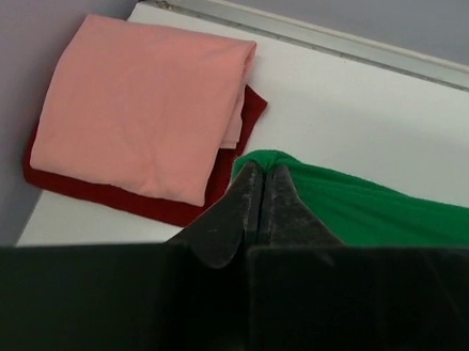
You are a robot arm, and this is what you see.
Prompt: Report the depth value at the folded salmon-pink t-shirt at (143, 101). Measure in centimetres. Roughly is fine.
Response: ~49cm.

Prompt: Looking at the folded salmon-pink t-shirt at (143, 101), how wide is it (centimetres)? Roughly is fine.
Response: ~23cm.

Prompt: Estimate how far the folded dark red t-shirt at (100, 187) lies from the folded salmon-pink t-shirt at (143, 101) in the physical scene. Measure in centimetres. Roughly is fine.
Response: ~11cm.

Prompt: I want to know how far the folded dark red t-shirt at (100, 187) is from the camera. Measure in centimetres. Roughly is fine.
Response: ~49cm.

